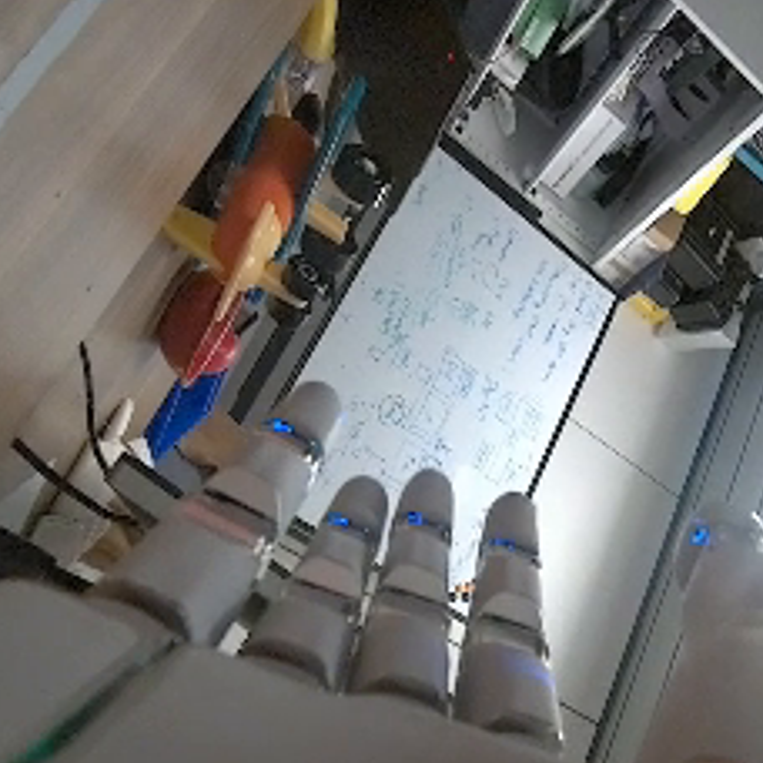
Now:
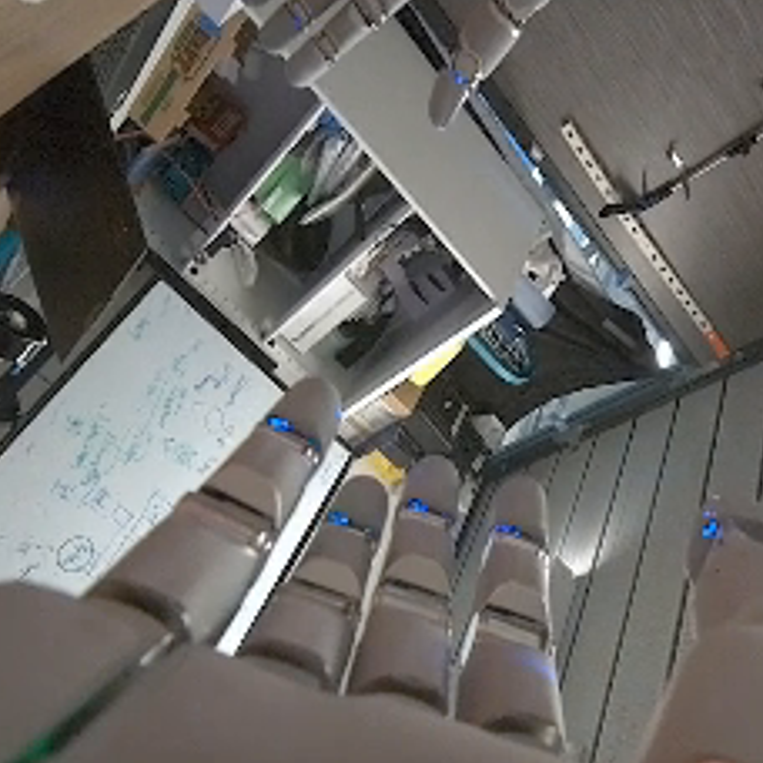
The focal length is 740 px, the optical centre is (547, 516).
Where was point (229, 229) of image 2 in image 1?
[489, 77]
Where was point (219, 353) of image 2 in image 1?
[489, 208]
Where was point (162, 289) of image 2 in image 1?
[436, 153]
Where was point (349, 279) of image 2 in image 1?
[608, 107]
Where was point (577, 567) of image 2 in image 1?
out of view
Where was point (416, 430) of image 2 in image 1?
[680, 263]
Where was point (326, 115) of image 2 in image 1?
out of view
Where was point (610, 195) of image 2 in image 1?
out of view
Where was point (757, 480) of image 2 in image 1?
out of view
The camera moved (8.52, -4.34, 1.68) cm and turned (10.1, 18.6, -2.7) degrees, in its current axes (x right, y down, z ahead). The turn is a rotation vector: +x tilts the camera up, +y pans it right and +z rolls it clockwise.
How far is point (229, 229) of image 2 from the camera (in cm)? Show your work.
In image 1: (489, 77)
Lens distortion: small, but non-square pixels can throw off triangulation
Depth ≈ 196.2 cm
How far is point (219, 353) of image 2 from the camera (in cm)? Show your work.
In image 1: (489, 208)
Lens distortion: small, but non-square pixels can throw off triangulation
Depth ≈ 201.8 cm
